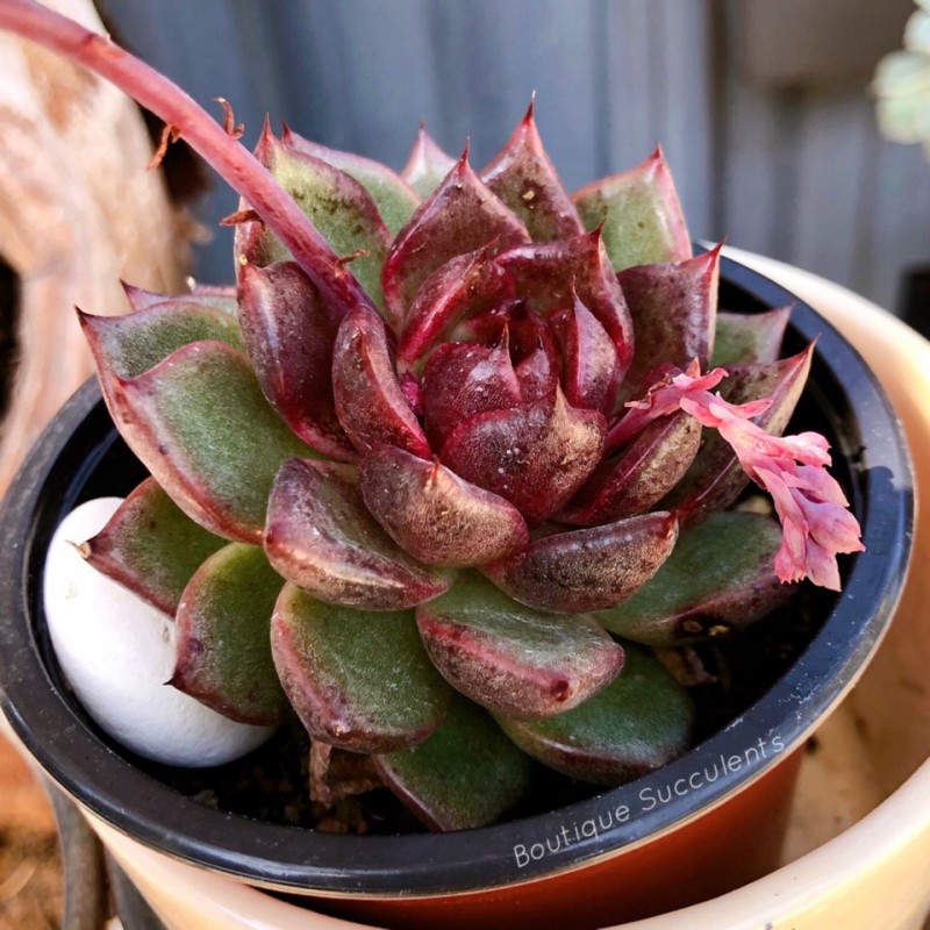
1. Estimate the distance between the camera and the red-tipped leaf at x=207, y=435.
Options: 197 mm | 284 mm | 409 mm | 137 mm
197 mm
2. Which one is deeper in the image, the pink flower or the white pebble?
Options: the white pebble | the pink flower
the white pebble
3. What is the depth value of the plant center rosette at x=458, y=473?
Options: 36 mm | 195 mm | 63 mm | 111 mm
195 mm
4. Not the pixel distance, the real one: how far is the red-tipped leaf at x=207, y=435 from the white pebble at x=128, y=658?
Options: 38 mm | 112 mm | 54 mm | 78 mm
38 mm
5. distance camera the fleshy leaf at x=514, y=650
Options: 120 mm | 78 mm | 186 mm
186 mm
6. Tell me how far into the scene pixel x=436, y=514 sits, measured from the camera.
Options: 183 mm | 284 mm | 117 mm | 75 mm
183 mm
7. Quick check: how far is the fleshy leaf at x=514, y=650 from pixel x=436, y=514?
19 mm
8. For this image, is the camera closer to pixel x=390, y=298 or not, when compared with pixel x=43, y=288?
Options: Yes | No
Yes
